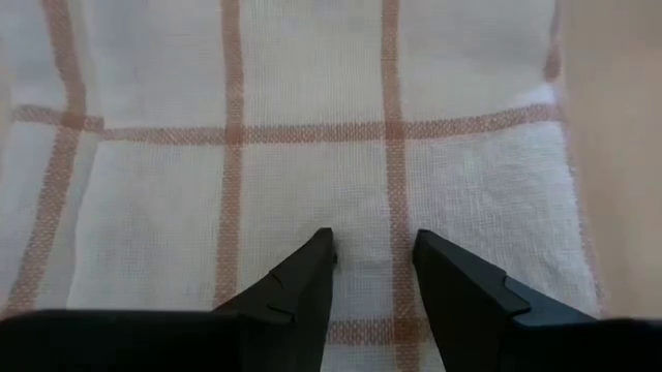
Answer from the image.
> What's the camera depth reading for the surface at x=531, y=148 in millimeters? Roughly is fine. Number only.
123
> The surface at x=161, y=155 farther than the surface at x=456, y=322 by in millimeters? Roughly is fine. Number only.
52
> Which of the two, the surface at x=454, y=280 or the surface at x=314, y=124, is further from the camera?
surface at x=314, y=124
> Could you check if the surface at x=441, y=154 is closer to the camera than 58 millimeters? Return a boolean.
False
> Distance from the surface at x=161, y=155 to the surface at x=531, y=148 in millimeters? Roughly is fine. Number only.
138
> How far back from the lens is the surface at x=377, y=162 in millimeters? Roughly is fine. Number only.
123
